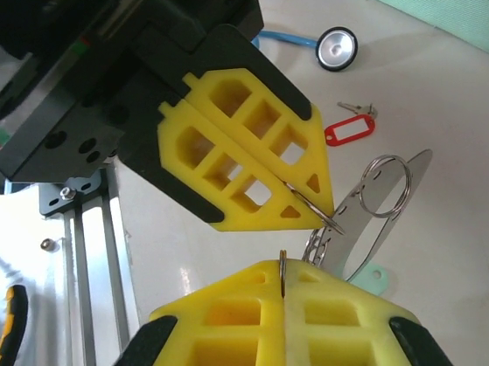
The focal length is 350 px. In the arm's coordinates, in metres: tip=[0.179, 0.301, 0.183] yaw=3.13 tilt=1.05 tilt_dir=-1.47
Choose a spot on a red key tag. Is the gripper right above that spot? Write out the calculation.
Red key tag: at (359, 126)
Spot straight below the gripper: (328, 336)
Error right in the image: about 0.040 m
Error up in the image: about 0.171 m
Image right, in the arm's axes = (cos(yaw), sin(yaw)) = (cos(3.13), sin(3.13)) = (-1.000, 0.012)
Image up, in the arm's axes = (-sin(yaw), cos(yaw)) = (-0.012, -1.000)
Move = error right * image right + error up * image up = 0.040 * (-1.000, 0.012) + 0.171 * (-0.012, -1.000) = (-0.042, -0.171) m
New position = tip + move = (0.179, 0.301) + (-0.042, -0.171) = (0.137, 0.130) m
Length of the move = sqrt((-0.042)^2 + (-0.171)^2) = 0.176 m
Lined up (within 0.02 m)? 0.176 >= 0.02, so no
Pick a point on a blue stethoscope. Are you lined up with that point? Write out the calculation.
Blue stethoscope: at (335, 47)
Spot straight below the gripper: (328, 336)
Error right in the image: about 0.028 m
Error up in the image: about 0.266 m
Image right, in the arm's axes = (cos(yaw), sin(yaw)) = (cos(3.13), sin(3.13)) = (-1.000, 0.012)
Image up, in the arm's axes = (-sin(yaw), cos(yaw)) = (-0.012, -1.000)
Move = error right * image right + error up * image up = 0.028 * (-1.000, 0.012) + 0.266 * (-0.012, -1.000) = (-0.031, -0.266) m
New position = tip + move = (0.179, 0.301) + (-0.031, -0.266) = (0.148, 0.035) m
Length of the move = sqrt((-0.031)^2 + (-0.266)^2) = 0.268 m
Lined up (within 0.02 m)? 0.268 >= 0.02, so no
